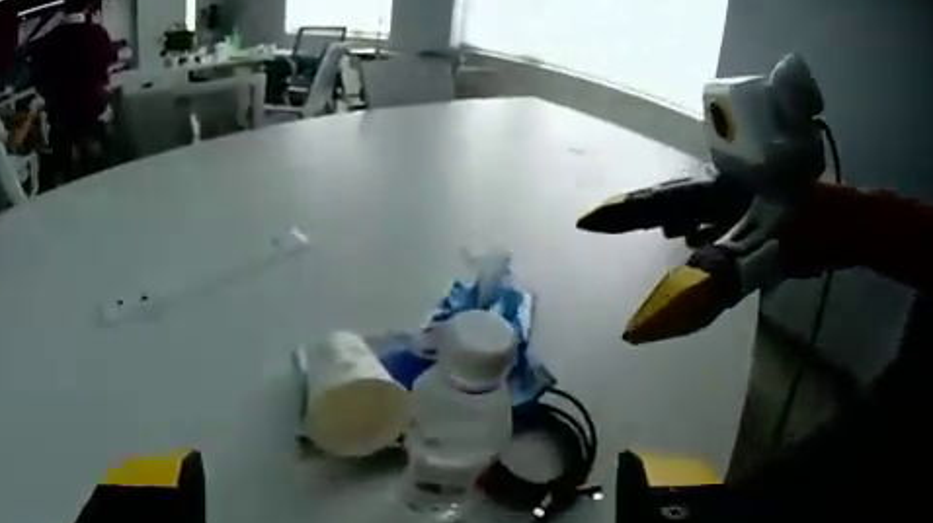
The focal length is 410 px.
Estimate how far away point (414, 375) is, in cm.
36.6
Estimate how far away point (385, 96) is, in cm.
158.5
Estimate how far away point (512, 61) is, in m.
2.572
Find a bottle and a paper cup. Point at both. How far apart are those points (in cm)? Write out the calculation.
Bottle: at (461, 401), depth: about 20.8 cm
Paper cup: at (358, 404), depth: about 28.4 cm
Difference in the image plane: about 7.8 cm
Depth difference = 28.4 - 20.8 = 7.6 cm
Straight-line distance = sqrt(difference in the image plane^2 + depth difference^2) = sqrt(7.8^2 + 7.6^2) = 10.9 cm
